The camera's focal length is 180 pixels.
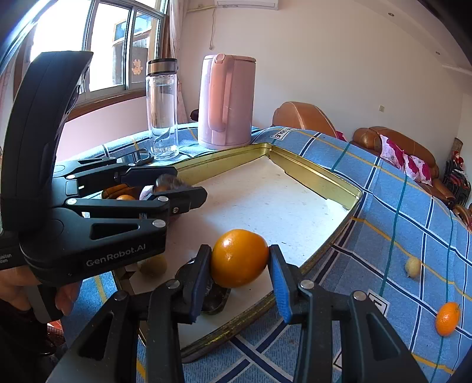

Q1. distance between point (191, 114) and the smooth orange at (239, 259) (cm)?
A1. 214.6 centimetres

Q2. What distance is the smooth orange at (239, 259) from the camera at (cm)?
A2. 10.0 centimetres

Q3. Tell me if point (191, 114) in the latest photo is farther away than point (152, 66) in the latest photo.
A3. Yes

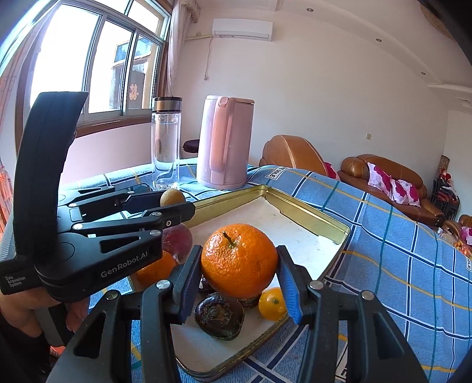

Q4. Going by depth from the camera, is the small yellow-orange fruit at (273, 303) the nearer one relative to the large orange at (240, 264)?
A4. No

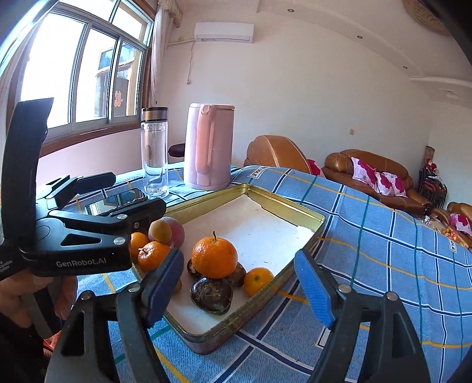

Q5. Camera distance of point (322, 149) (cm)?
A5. 246.8 centimetres

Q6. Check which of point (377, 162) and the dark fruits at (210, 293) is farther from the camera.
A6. Point (377, 162)

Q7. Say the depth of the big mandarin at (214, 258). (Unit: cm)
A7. 17.1 centimetres

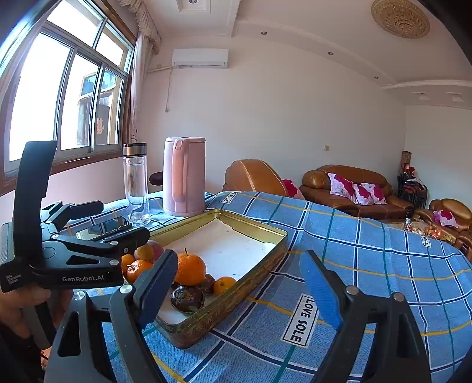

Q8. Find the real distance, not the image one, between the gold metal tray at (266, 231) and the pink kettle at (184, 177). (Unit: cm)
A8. 25.2 centimetres

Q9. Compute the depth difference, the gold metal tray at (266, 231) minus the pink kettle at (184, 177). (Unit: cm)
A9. -7.7 centimetres

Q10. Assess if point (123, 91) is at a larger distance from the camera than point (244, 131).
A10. No

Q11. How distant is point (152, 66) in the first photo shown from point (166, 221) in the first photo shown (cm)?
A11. 32.6 centimetres

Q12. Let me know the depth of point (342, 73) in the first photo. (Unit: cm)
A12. 166.3 centimetres

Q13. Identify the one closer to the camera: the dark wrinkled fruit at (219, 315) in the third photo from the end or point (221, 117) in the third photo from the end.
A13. The dark wrinkled fruit at (219, 315) in the third photo from the end

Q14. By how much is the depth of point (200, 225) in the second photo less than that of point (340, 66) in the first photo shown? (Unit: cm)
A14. 132.1 centimetres

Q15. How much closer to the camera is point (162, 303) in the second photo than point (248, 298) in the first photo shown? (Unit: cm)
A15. 7.7 centimetres

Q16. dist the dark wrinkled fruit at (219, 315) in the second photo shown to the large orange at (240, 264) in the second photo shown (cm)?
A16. 7.7 centimetres

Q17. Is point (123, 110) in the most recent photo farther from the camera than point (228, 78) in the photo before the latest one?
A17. No

